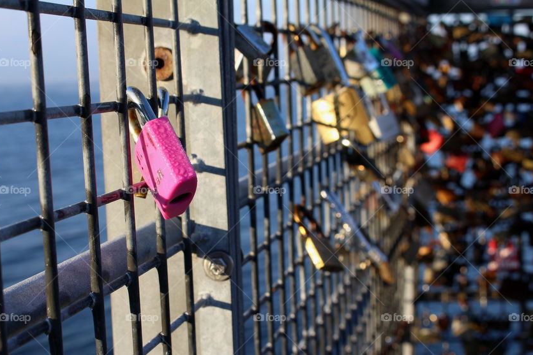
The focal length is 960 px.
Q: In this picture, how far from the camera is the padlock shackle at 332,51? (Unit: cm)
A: 66.5
